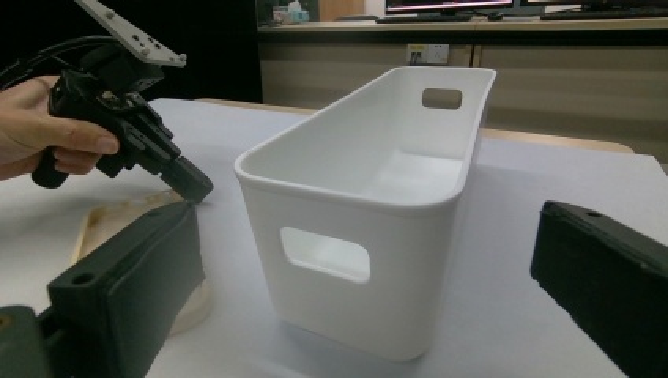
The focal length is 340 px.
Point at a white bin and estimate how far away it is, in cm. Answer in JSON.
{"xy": [371, 207], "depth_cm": 12.0}
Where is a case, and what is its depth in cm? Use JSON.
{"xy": [111, 214], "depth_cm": 30.2}
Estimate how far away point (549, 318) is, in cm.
19.2
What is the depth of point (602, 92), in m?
1.24
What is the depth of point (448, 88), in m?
0.35
